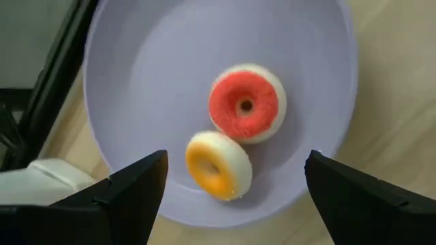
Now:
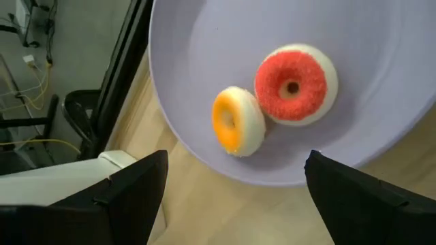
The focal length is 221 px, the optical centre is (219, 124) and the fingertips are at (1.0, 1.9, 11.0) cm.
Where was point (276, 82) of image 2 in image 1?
[229, 103]
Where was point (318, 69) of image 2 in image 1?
[265, 82]
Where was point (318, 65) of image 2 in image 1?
[264, 79]
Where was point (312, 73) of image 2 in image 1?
[261, 87]
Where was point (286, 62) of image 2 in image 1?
[234, 82]
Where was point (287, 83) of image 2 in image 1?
[240, 102]
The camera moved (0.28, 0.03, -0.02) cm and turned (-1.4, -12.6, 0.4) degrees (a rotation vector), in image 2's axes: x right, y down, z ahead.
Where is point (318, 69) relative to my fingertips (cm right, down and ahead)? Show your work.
Same point in image 1: (265, 82)
Lens distortion: small
With the camera's turn undone = (265, 82) rotated by (1.4, 12.6, -0.4) degrees = (319, 72)
Parallax in y = 72 - 69 = 3 px, too small to triangulate
Estimated depth ≈ 11.9 cm
Right of the camera = (x - centre x) · depth / focal length = (318 - 219) · 11.9 / 221 = 5.3 cm
Down from the camera = (y - centre y) · depth / focal length = (69 - 124) · 11.9 / 221 = -3.0 cm
Offset = (right, down, depth) - fingertips = (5.3, -3.0, 11.9) - (1.0, 1.9, 11.0) = (4.3, -4.9, 0.9) cm
Between the fingers? no
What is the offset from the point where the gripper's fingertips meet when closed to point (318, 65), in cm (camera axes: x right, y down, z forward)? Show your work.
Same point in image 1: (264, 79)
Lens distortion: small
With the camera's turn undone = (264, 79) rotated by (1.4, 12.6, -0.4) degrees = (318, 69)
Parallax in y = 69 - 65 = 4 px, too small to triangulate
Estimated depth ≈ 11.9 cm
Right of the camera = (x - centre x) · depth / focal length = (318 - 219) · 11.9 / 221 = 5.3 cm
Down from the camera = (y - centre y) · depth / focal length = (65 - 124) · 11.9 / 221 = -3.2 cm
Offset = (right, down, depth) - fingertips = (5.3, -3.2, 11.9) - (1.0, 1.9, 11.0) = (4.3, -5.1, 0.9) cm
Between the fingers? no
